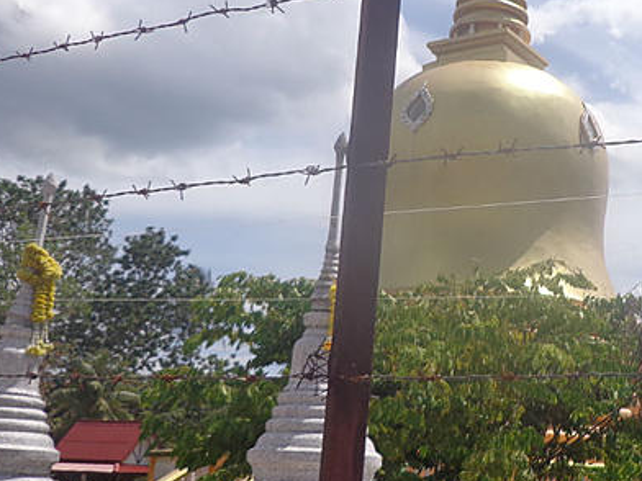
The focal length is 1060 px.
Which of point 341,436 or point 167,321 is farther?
point 167,321

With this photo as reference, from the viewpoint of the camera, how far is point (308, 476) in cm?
942

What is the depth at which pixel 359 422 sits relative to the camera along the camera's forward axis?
11.2ft

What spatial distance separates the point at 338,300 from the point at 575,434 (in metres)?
11.3

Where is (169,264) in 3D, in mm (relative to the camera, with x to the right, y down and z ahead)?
(-6924, 1045, 51355)

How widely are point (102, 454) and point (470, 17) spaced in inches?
755

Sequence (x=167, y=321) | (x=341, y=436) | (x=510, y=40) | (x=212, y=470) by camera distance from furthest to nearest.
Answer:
(x=167, y=321) → (x=510, y=40) → (x=212, y=470) → (x=341, y=436)

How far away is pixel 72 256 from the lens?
46.3 metres

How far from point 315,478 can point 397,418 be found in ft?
10.2

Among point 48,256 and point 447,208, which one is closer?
point 48,256

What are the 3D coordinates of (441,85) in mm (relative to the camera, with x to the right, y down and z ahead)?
(2835, -3652, 24765)

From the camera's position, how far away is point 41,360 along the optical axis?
12088 mm

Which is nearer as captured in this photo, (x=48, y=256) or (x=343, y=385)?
(x=343, y=385)

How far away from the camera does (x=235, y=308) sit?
663 inches

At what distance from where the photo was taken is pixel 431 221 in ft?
78.4

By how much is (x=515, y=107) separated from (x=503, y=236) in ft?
9.93

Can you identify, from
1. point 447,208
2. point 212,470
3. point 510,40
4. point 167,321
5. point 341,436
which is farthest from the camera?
point 167,321

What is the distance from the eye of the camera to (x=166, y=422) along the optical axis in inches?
616

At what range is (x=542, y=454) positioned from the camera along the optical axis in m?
13.3

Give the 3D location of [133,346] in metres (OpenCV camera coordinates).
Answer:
(-8.10, 4.59, 49.03)

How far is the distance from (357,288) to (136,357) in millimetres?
45895

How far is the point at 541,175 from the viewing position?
77.6 feet

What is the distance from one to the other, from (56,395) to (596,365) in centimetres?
3096
